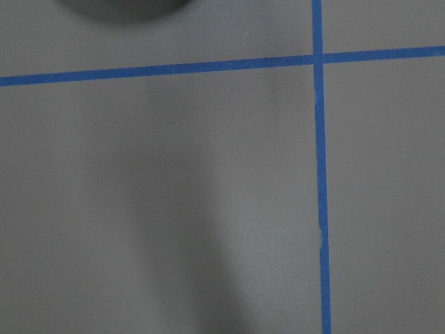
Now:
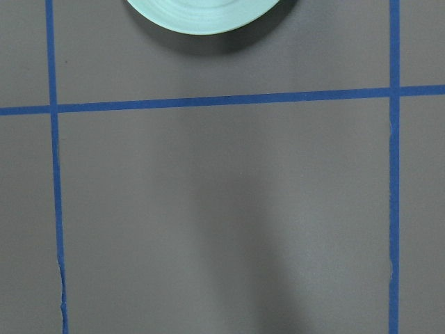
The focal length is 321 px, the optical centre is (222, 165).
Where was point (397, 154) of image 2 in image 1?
[322, 122]
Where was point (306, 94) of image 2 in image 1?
[231, 63]
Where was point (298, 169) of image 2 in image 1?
[227, 141]
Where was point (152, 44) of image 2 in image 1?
[66, 12]
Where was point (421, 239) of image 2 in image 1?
[348, 205]
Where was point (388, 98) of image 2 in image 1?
[312, 65]
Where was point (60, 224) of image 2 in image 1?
out of view
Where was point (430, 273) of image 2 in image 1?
[357, 239]
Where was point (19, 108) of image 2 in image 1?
out of view
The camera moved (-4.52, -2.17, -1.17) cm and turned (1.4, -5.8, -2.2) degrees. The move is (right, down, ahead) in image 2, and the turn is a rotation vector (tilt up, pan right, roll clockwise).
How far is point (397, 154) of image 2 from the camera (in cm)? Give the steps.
Same point in image 1: (322, 122)
Lens distortion: small
Without the rotation = (322, 122) rotated by (-1.4, 5.8, 2.2) degrees = (360, 133)
Parallax in x = 360 − 397 = -37 px
Pixels from centre = 360 − 222 = 138 px
Depth = (focal length × move right − pixels from centre × move ahead) ÷ parallax = (321 × (-4.52) − 138 × (-1.17)) ÷ (-37) = (-1450.92 − (-161.46)) ÷ (-37) = -1289.46 ÷ (-37) = 34.9 cm
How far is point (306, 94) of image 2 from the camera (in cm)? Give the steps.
Same point in image 1: (231, 63)
Lens distortion: small
Without the rotation = (231, 63) rotated by (-1.4, 5.8, 2.2) degrees = (267, 72)
Parallax in x = 267 − 306 = -39 px
Pixels from centre = 267 − 222 = 45 px
Depth = (focal length × move right − pixels from centre × move ahead) ÷ parallax = (321 × (-4.52) − 45 × (-1.17)) ÷ (-39) = (-1450.92 − (-52.65)) ÷ (-39) = -1398.27 ÷ (-39) = 35.9 cm
